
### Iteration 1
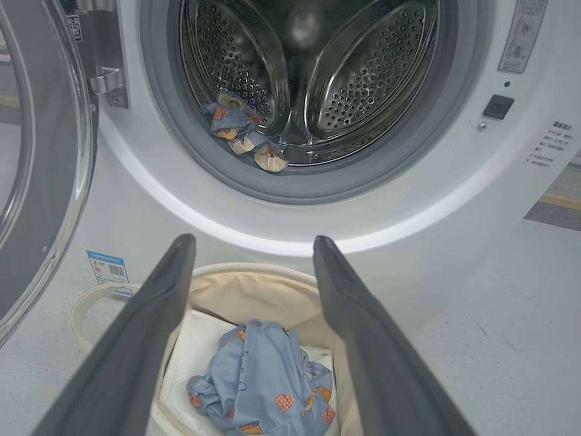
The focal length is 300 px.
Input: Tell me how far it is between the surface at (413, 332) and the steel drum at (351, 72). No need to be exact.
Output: Approx. 507 mm.
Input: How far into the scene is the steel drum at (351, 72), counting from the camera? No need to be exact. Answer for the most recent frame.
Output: Approx. 601 mm.

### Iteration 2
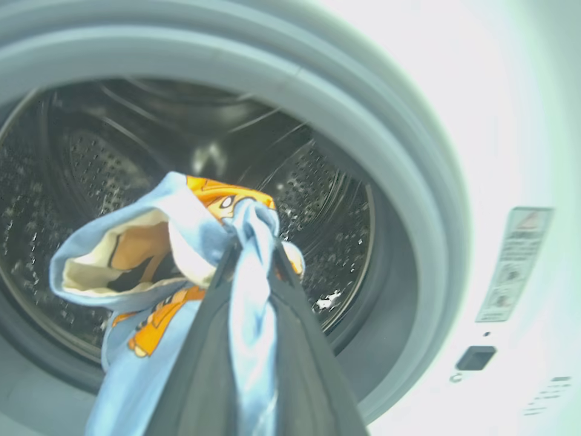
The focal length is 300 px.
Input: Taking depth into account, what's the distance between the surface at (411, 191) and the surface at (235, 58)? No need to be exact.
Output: Approx. 93 mm.
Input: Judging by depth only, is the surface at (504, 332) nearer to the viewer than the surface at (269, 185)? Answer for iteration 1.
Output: No.
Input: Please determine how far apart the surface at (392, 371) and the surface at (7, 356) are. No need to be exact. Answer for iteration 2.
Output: Approx. 294 mm.
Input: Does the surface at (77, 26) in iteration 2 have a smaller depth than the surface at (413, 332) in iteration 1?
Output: Yes.
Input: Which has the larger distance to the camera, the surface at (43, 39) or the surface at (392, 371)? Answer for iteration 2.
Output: The surface at (392, 371).
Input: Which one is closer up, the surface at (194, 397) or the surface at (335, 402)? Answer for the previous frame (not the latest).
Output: The surface at (194, 397).
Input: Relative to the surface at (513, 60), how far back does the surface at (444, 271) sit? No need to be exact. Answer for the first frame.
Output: Approx. 164 mm.
